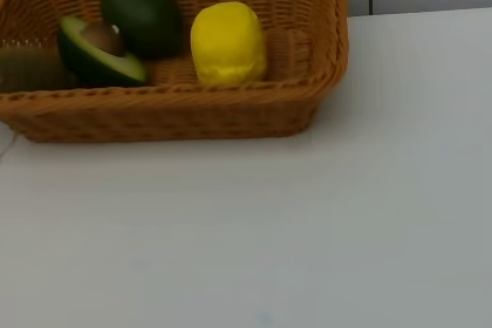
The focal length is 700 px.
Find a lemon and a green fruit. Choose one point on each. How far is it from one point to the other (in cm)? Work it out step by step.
Lemon: at (227, 39), depth ~ 53.8 cm
Green fruit: at (147, 15), depth ~ 58.7 cm
Difference across the image ~ 8.0 cm
Depth difference = 58.7 - 53.8 = 4.9 cm
Total distance = sqrt(difference across the image**2 + depth difference**2) = sqrt(8.0**2 + 4.9**2) = 9.4 cm
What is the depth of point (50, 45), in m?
0.645
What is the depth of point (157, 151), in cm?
55.3
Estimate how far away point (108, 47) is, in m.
0.570
